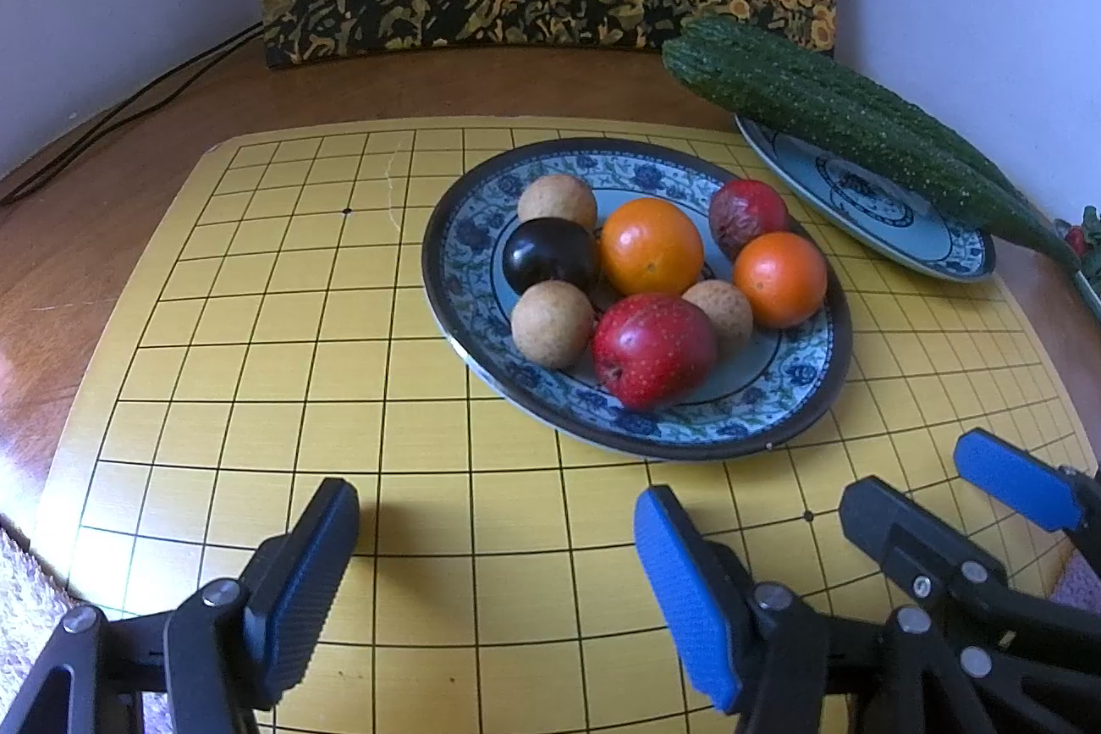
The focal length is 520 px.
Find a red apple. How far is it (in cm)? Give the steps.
Position in the image: (653, 345)
Edges: (630, 296), (675, 397)
Span in the image = √((675 - 630)² + (397 - 296)²) = 111 px
Physical span ≈ 2.7 cm
Distance = focal length · physical span / span in the image = 520 · 2.7 / 111 = 12.6 cm
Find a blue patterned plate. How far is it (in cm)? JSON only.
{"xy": [771, 387], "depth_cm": 14.1}
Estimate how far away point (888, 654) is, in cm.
5.3
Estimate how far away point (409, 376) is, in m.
0.149
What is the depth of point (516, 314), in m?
0.136
